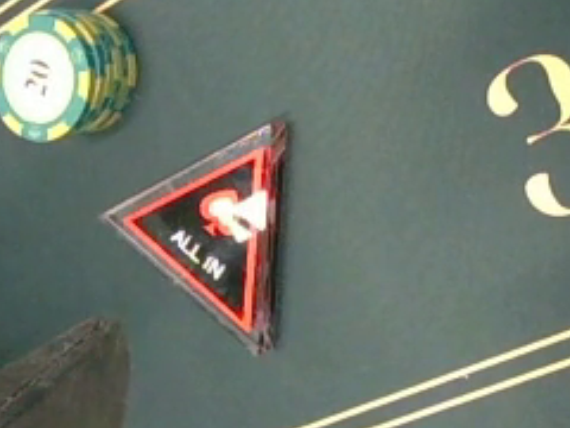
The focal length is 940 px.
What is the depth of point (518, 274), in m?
0.26
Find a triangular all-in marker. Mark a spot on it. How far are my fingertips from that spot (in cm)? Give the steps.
Where the fingertips would meet: at (356, 340), depth ≈ 14.9 cm
Triangular all-in marker: at (207, 224), depth ≈ 28.9 cm
Ahead = object depth - fingertip depth = 28.9 - 14.9 = 14.0 cm
Right of the fingertips ≈ -4.9 cm
Down from the fingertips ≈ -1.8 cm
Straight-line distance = √(ahead² + right² + down²) = √(14.0² + (-4.9)² + (-1.8)²) = 14.9 cm
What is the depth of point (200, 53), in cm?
29.1
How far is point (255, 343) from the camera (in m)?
0.29
